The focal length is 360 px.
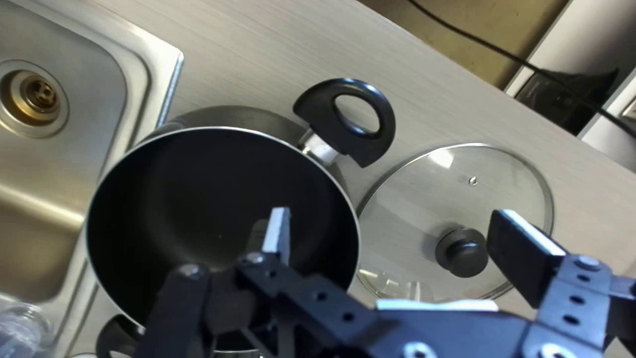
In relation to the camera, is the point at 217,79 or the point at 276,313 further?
the point at 217,79

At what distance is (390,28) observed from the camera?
0.36 m

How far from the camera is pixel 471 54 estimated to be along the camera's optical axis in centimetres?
131.4

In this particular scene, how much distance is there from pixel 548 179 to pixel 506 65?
1070mm

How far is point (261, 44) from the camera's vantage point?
363 mm

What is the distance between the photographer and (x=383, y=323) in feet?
0.27

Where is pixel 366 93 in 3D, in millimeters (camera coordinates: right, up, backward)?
(35, 64, -270)

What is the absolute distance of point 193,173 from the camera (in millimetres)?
414

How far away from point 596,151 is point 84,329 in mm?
699

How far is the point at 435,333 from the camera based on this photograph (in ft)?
0.29

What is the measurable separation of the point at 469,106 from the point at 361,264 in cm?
23.5

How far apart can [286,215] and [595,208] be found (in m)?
0.47

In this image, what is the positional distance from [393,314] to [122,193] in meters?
0.34

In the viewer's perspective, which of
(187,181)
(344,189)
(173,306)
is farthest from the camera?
(187,181)

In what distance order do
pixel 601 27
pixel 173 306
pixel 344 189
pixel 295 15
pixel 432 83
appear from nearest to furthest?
pixel 173 306
pixel 344 189
pixel 295 15
pixel 432 83
pixel 601 27

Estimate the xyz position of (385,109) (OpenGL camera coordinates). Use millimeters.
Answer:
(50, 54, -276)

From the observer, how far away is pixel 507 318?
0.306 ft

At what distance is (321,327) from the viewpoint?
3.25 inches

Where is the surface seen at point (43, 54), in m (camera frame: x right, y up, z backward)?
(-0.387, 0.176, -0.513)

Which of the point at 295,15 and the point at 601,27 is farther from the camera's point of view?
the point at 601,27

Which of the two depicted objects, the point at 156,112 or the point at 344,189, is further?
the point at 156,112

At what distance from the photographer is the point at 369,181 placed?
42.9 cm

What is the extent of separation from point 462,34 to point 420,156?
3.502 feet
